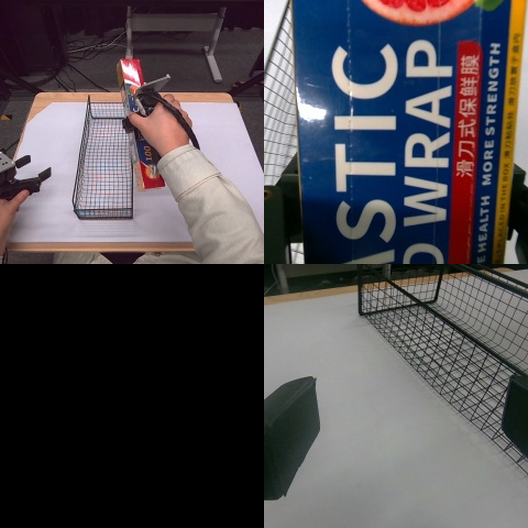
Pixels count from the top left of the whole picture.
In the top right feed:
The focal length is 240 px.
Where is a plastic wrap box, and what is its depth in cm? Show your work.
Position in the image: (398, 143)
Endpoints: (297, 132), (515, 132)
Size in pixels = 515 - 297 = 218 px
Real size ~ 5.7 cm
Distance = focal length * real size / size in pixels = 240 * 5.7 / 218 = 6.3 cm
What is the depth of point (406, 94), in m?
0.060
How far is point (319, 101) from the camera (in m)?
0.062
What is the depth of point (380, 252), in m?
0.067
